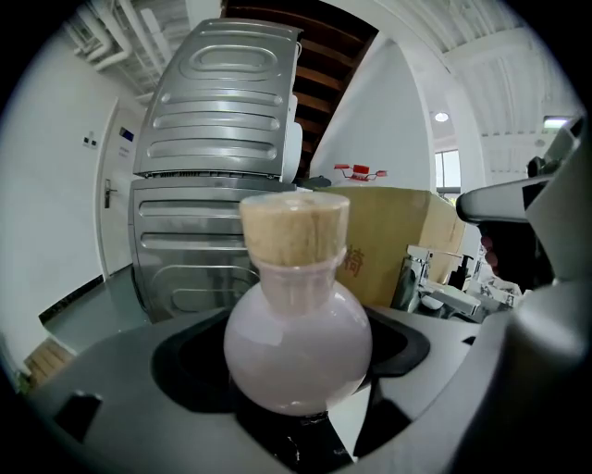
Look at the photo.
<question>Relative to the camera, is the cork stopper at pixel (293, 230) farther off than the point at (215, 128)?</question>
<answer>nope</answer>
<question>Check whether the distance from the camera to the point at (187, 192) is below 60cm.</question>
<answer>yep</answer>
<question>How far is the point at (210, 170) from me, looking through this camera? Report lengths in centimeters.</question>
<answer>approx. 32.5cm</answer>
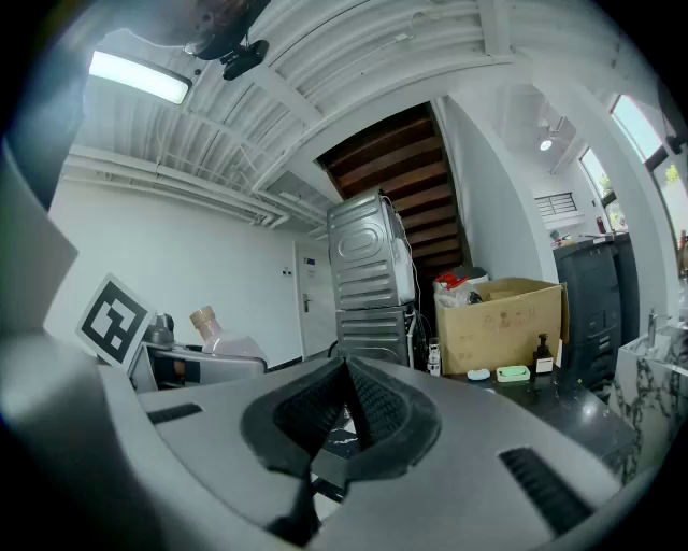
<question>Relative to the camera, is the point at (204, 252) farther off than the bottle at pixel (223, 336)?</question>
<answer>yep</answer>
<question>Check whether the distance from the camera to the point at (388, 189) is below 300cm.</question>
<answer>yep</answer>
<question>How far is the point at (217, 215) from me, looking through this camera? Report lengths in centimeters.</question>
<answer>approx. 183.5cm</answer>
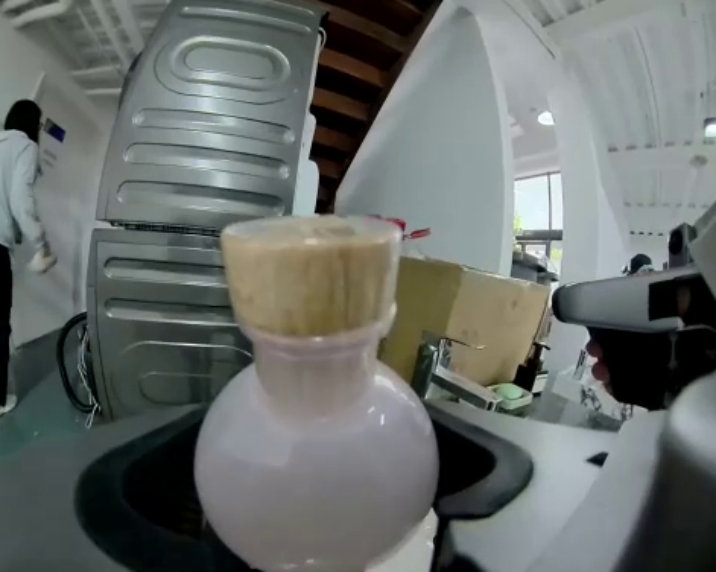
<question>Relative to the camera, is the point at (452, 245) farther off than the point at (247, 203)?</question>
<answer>yep</answer>
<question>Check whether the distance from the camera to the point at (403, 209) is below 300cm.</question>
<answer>yep</answer>
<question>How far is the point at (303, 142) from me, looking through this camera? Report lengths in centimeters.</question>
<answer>approx. 51.5cm</answer>
